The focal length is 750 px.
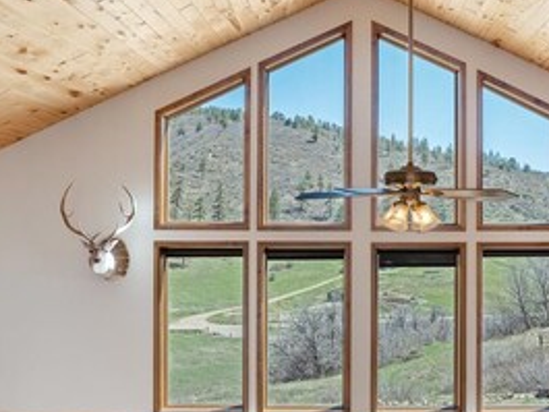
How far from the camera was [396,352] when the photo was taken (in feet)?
19.3

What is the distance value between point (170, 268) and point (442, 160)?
2352 millimetres

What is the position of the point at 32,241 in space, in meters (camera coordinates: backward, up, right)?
(-6.19, -0.28, -1.90)

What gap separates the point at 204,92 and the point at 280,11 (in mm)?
914

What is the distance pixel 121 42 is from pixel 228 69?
1.42m

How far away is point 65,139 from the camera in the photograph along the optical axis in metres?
6.13

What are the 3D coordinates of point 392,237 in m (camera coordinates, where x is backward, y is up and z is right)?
(-5.85, -0.25, 0.94)

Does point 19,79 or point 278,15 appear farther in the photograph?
point 278,15

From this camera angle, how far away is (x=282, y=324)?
6.03m

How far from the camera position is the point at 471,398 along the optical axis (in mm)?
5741

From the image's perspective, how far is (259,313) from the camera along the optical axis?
6.02 metres

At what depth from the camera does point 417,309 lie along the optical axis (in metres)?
5.90

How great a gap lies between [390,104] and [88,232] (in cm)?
261

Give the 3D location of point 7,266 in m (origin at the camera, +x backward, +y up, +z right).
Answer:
(-6.23, -0.48, -2.10)

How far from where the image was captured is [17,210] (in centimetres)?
621

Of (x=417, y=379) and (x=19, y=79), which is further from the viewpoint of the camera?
(x=417, y=379)

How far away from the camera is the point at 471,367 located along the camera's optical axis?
5764mm

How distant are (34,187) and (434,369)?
3498mm

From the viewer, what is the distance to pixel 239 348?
6062 millimetres

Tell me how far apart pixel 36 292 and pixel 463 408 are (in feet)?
11.5
